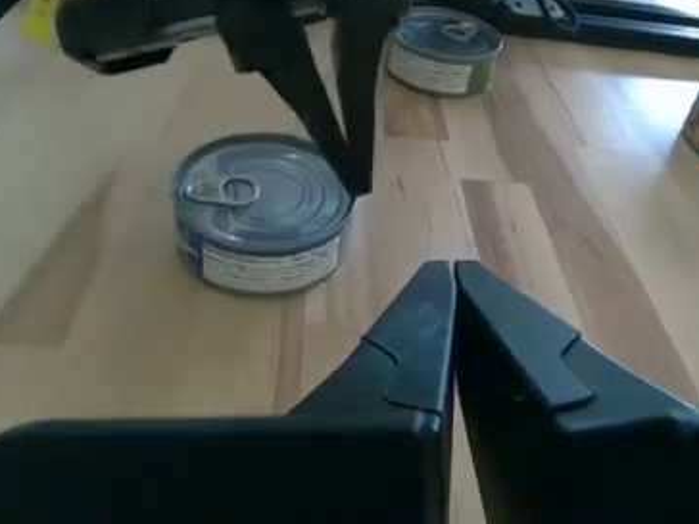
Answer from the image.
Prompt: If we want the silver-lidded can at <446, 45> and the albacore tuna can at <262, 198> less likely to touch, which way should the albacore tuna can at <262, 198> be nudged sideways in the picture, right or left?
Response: left

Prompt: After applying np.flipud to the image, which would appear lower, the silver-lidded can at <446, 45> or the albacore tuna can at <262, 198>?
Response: the silver-lidded can

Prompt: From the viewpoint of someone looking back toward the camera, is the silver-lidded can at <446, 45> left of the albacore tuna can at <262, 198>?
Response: yes

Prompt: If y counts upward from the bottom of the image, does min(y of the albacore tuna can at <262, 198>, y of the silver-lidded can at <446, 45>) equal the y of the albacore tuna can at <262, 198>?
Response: yes

